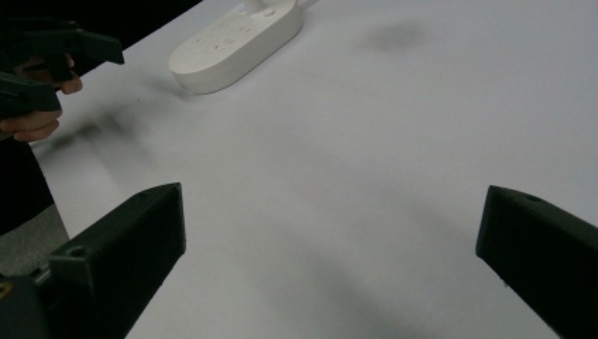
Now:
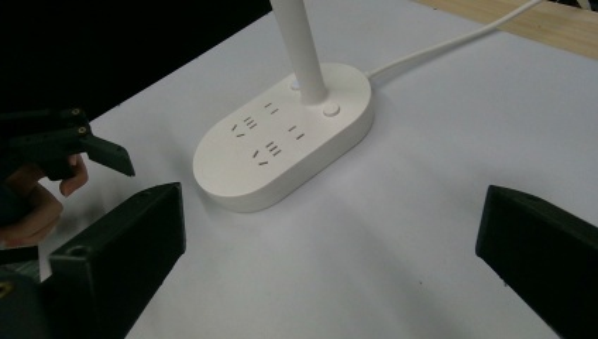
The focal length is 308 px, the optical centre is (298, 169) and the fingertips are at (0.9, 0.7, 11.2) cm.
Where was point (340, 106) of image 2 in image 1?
[274, 10]
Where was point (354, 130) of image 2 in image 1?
[287, 23]
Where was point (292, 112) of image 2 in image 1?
[241, 21]
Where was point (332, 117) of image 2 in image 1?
[269, 17]
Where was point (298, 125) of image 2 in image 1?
[245, 26]
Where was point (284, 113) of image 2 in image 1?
[235, 24]
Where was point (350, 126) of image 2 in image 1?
[283, 18]
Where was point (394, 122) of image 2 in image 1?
[317, 22]
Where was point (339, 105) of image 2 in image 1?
[273, 9]
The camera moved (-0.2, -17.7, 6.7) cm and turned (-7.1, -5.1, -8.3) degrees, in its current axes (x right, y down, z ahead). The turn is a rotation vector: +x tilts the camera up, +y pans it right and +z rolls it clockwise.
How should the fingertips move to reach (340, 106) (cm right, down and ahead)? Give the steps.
In image 1: (274, 10)
Lens distortion: small
Without the rotation = (274, 10) rotated by (7.1, 5.1, 8.3) degrees = (329, -42)
Disparity in y = -42 - 106 = -148 px
Pixels from centre = -42 - 169 = -211 px
Depth = (focal length * move down - pixels from centre * move ahead) / disparity = (308 * (-17.7) - (-211) * 6.7) / (-148) = (-5451.6 - (-1413.7)) / (-148) = -4037.9 / (-148) = 27.3 cm
Right of the camera = (x - centre x) * depth / focal length = (340 - 298) * 27.3 / 308 = 3.7 cm
Down from the camera = (y - centre y) * depth / focal length = (106 - 169) * 27.3 / 308 = -5.6 cm
Offset = (right, down, depth) - fingertips = (3.7, -5.6, 27.3) - (0.9, 0.7, 11.2) = (2.8, -6.3, 16.1) cm
If I closed now, would that point be between the fingertips? no
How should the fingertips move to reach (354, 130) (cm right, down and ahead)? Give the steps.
In image 1: (287, 23)
Lens distortion: small
Without the rotation = (287, 23) rotated by (7.1, 5.1, 8.3) degrees = (340, -26)
Disparity in y = -26 - 130 = -156 px
Pixels from centre = -26 - 169 = -195 px
Depth = (focal length * move down - pixels from centre * move ahead) / disparity = (308 * (-17.7) - (-195) * 6.7) / (-156) = (-5451.6 - (-1306.5)) / (-156) = -4145.1 / (-156) = 26.6 cm
Right of the camera = (x - centre x) * depth / focal length = (354 - 298) * 26.6 / 308 = 4.8 cm
Down from the camera = (y - centre y) * depth / focal length = (130 - 169) * 26.6 / 308 = -3.4 cm
Offset = (right, down, depth) - fingertips = (4.8, -3.4, 26.6) - (0.9, 0.7, 11.2) = (3.9, -4.1, 15.4) cm
If I closed now, would that point be between the fingertips? no
